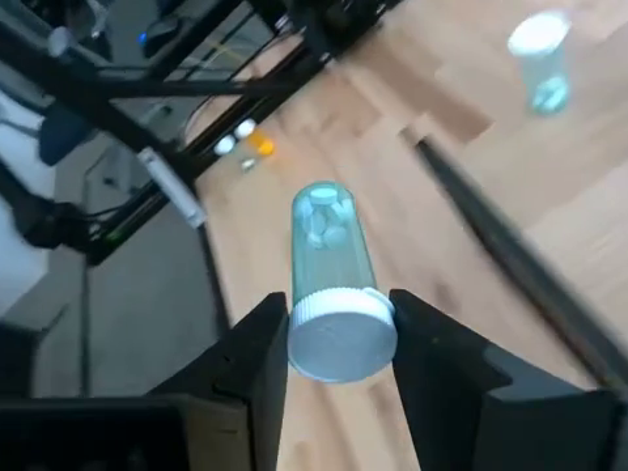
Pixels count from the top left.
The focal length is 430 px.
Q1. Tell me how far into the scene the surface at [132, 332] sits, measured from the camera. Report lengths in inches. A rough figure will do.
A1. Looks like 81 inches.

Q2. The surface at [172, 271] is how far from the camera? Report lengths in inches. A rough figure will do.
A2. About 82 inches from the camera.

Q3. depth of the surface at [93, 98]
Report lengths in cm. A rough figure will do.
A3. 60 centimetres, roughly.

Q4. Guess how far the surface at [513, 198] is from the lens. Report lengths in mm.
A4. 275 millimetres.

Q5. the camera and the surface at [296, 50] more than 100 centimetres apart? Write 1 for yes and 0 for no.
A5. 0

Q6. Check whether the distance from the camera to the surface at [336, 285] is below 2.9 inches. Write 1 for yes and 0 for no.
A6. 0

